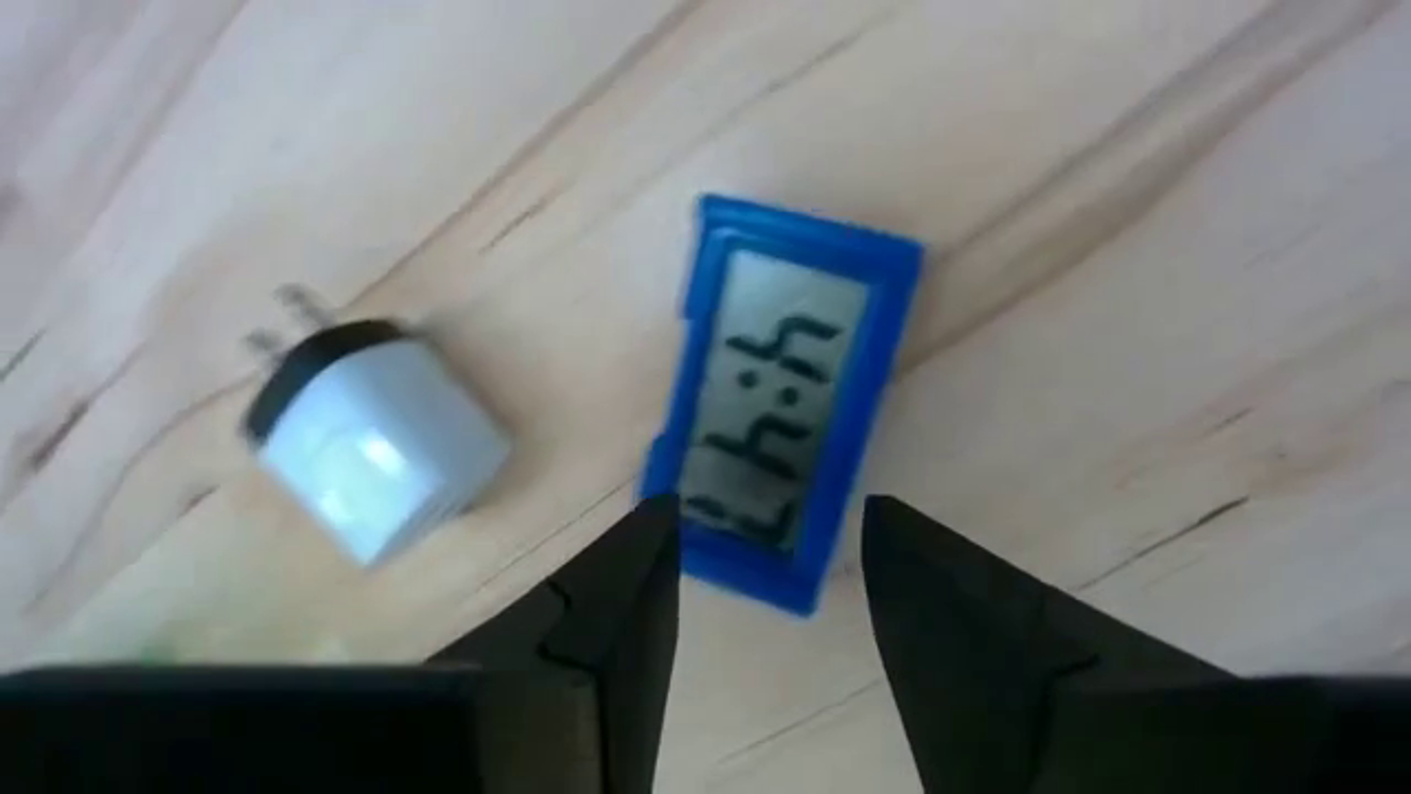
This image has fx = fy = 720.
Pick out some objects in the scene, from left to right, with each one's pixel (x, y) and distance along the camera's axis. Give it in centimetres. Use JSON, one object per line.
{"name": "white power adapter", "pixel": [362, 422], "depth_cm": 11.9}
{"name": "blue digital timer", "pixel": [794, 320], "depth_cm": 10.9}

